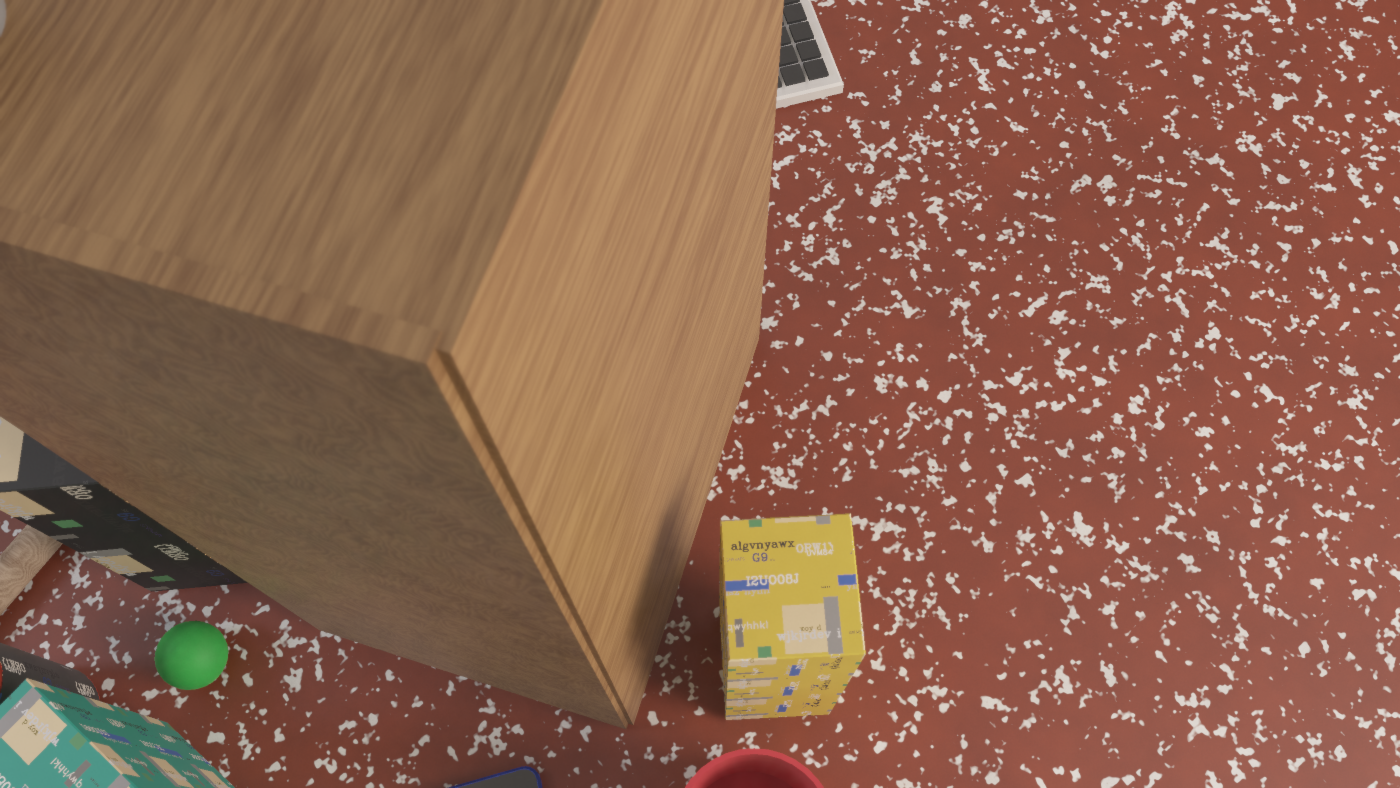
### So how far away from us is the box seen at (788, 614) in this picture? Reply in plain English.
I'd estimate 574 mm.

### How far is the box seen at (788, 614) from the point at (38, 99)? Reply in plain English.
402 mm

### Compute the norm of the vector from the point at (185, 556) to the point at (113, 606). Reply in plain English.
My estimate is 105 mm.

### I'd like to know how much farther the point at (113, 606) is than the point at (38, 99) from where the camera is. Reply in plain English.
The point at (113, 606) is farther by 523 mm.

